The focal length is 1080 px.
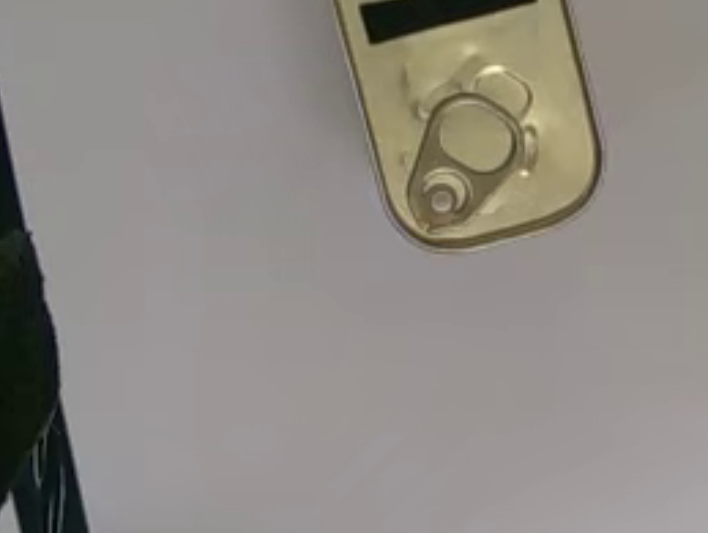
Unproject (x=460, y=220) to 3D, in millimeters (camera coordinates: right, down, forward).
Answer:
(26, -11, 263)

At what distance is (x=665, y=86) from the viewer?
0.30m

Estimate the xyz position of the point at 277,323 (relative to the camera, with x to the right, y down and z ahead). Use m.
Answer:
(-0.021, 0.016, 0.312)

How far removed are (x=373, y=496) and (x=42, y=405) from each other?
0.21m

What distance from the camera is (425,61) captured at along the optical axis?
258 mm

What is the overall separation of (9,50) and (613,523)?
220 millimetres

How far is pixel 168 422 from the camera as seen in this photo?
0.32 metres

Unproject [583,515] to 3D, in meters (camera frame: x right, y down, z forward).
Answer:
(0.070, 0.075, 0.324)

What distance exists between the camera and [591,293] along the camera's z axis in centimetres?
31.4

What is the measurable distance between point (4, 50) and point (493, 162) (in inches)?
5.41

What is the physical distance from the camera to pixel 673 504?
32.4cm

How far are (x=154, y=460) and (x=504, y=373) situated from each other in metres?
0.10

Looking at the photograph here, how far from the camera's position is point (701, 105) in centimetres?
30.6

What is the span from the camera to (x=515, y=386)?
31.7 cm

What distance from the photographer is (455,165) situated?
0.857ft

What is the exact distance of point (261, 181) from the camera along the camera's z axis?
30.7cm

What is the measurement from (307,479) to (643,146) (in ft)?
0.45

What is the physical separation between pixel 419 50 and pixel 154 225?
95mm
